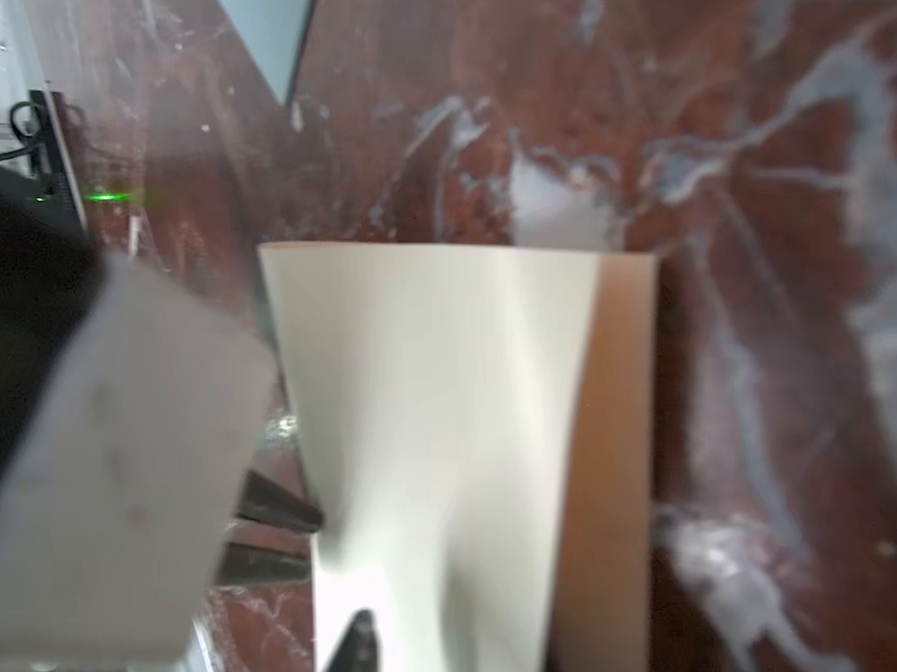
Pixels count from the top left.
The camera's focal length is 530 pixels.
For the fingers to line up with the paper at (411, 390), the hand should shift 0.006 metres to the left.
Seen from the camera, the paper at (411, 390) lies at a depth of 0.106 metres.
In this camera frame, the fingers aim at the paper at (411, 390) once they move up.
